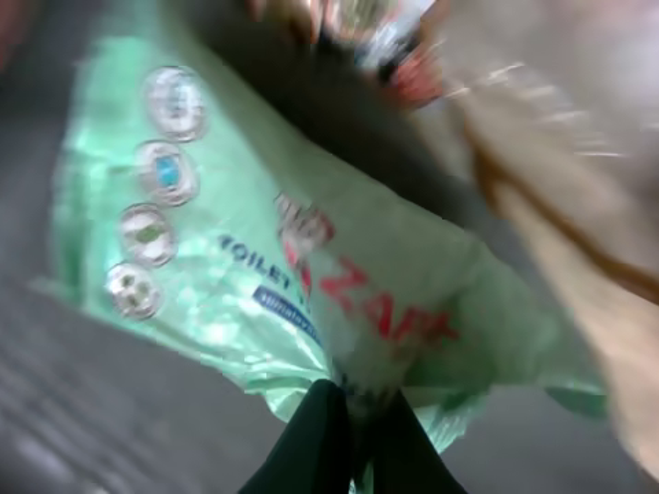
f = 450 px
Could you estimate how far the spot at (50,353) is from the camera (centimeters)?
16.8 cm
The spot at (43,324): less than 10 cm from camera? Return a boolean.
false
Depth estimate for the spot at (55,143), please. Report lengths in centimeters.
13.2 cm
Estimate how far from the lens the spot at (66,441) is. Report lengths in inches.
7.2 in
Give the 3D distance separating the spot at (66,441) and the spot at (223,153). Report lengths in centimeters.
14.8 cm
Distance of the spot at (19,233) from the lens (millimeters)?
149 mm
